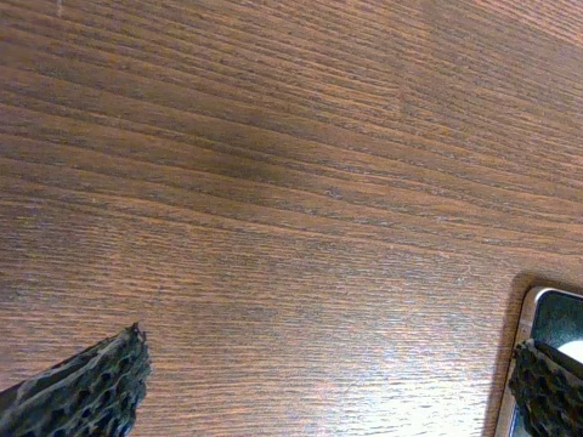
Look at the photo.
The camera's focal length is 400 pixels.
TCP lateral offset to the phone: 11.1 cm right
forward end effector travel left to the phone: 7.0 cm
